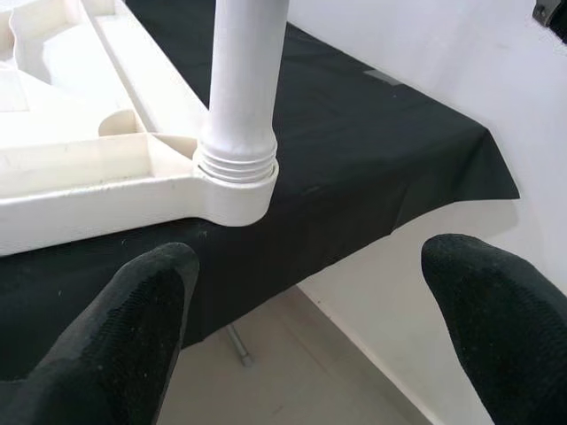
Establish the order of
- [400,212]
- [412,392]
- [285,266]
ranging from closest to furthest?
[285,266], [400,212], [412,392]

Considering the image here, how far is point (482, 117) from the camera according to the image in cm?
55.5

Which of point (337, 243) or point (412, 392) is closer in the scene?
point (337, 243)

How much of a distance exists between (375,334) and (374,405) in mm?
185

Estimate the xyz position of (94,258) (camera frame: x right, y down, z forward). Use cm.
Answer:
(-12.9, 3.1, 23.6)

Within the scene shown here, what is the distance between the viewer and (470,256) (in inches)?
3.33

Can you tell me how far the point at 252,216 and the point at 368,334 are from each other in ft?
2.364

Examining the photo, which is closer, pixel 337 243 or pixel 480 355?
pixel 480 355

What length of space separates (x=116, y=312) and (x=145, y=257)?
22 millimetres

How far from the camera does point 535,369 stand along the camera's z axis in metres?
0.064

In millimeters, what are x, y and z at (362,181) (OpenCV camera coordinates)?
(76, -31, 384)

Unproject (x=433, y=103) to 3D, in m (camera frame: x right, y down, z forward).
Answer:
(0.230, -0.173, 0.587)

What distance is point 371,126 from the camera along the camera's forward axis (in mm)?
474

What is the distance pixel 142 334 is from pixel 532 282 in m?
0.076

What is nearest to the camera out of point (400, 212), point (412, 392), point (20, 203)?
point (20, 203)

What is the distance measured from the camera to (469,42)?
53.6 cm

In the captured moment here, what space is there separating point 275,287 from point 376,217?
156 millimetres

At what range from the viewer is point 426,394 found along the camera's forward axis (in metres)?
0.819

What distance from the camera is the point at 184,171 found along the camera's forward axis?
0.841 ft

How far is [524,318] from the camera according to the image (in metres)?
0.068

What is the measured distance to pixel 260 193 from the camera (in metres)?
0.263

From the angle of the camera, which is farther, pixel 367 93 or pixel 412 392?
pixel 412 392

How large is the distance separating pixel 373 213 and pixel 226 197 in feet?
0.716
